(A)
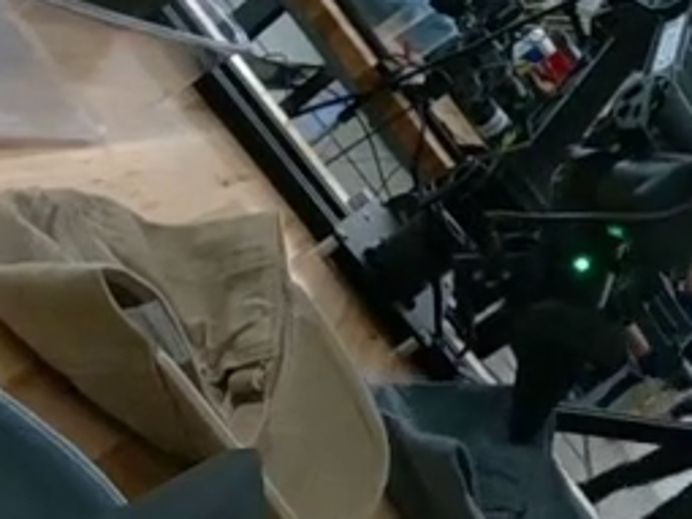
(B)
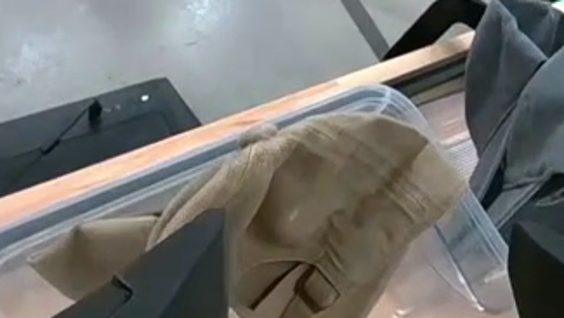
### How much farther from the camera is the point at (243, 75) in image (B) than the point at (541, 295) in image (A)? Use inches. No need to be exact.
37 inches

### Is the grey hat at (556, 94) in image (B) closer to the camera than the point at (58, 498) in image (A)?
no

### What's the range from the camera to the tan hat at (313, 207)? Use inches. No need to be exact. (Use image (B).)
~11 inches

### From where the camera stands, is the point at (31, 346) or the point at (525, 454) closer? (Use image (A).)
the point at (31, 346)

